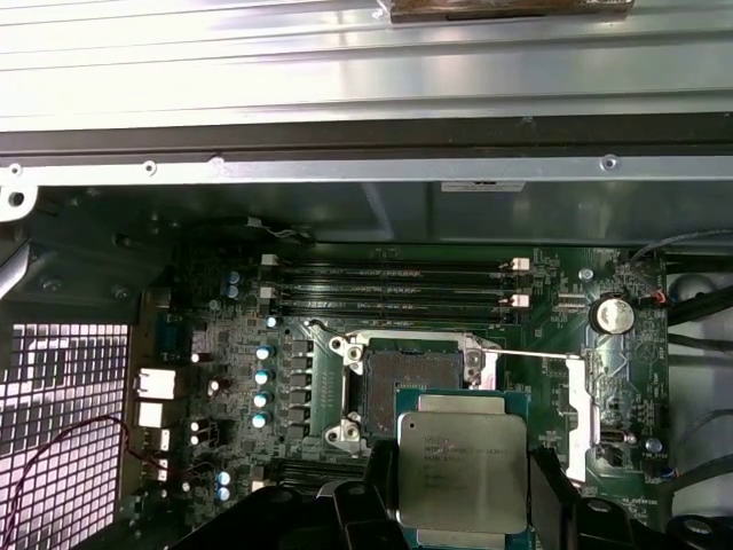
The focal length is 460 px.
How far away from the viewer does the surface at [581, 143] sit, in cm? Tell me briefly.
Answer: That's 12.4 centimeters.
Can you tell me whether the surface at [309, 30] or the surface at [699, 237] is closer to the camera? Tell me briefly.
Answer: The surface at [699, 237] sits closer.
How far is the surface at [699, 237] away from the surface at [581, 143], in cm? Tell me briefly.
Answer: Approximately 15.5 centimeters.
